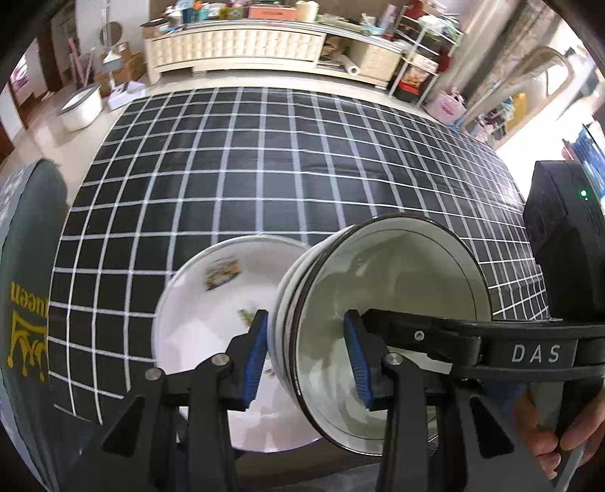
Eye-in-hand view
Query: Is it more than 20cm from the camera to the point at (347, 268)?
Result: No
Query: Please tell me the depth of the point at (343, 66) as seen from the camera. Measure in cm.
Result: 121.4cm
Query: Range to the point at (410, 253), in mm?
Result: 111mm
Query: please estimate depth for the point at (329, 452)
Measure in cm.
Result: 17.2cm
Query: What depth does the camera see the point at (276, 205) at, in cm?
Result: 27.1cm
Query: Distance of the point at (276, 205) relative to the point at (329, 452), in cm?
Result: 28.6cm
